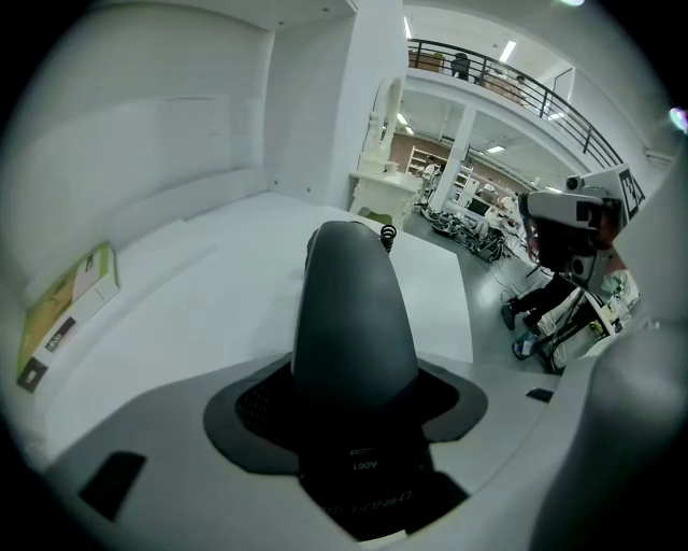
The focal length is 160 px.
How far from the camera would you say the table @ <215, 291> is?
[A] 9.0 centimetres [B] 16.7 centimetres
[B]
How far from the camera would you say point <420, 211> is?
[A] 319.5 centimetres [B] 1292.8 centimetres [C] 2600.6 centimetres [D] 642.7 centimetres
[A]
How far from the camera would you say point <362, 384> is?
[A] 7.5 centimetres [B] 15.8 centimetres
[A]
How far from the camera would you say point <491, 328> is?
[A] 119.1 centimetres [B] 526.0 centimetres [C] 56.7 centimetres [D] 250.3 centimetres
[A]
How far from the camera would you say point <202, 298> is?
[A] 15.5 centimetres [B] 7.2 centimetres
[A]
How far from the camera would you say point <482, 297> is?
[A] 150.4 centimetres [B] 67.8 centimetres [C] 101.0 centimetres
[A]
